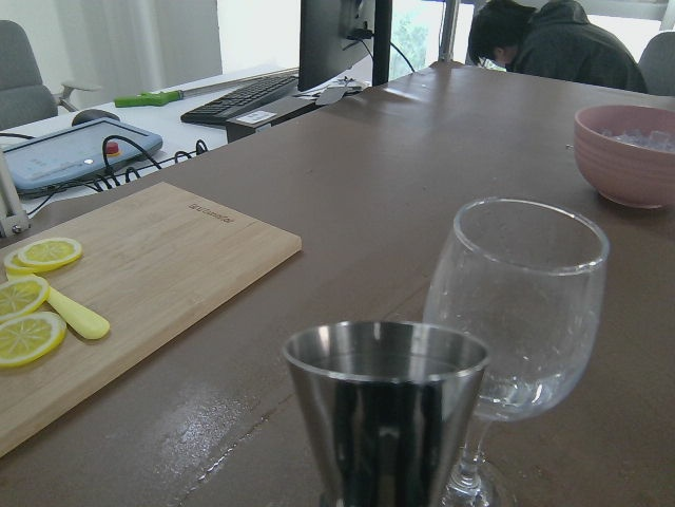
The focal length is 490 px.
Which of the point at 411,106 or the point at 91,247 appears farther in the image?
the point at 411,106

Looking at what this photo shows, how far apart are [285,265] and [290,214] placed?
0.371 feet

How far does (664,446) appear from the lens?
1.131 feet

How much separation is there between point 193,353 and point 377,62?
3.154 feet

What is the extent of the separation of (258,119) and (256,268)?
2.062ft

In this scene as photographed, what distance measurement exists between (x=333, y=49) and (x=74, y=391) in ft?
3.025

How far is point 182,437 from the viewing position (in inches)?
13.62

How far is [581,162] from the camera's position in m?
0.650

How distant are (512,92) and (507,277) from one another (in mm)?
1049

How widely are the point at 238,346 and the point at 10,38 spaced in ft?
6.637

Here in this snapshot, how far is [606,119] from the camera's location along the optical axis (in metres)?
0.712

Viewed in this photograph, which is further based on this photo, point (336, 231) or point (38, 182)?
point (38, 182)

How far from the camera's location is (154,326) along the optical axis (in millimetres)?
416

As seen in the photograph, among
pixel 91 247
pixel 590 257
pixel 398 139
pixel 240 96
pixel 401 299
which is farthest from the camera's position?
pixel 240 96

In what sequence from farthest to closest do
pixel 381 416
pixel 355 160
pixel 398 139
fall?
1. pixel 398 139
2. pixel 355 160
3. pixel 381 416

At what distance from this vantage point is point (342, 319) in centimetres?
45.2

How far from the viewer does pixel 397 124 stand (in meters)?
0.918

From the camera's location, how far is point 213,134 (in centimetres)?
114.4

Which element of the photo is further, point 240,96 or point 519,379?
point 240,96

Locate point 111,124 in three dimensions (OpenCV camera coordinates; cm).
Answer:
(-51.3, -29.9, 110.8)

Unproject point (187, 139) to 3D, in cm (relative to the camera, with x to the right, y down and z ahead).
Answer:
(-34.2, -26.4, 111.3)

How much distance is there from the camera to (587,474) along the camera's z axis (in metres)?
0.326

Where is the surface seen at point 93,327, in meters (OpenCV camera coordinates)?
(-0.200, 0.059, 0.401)
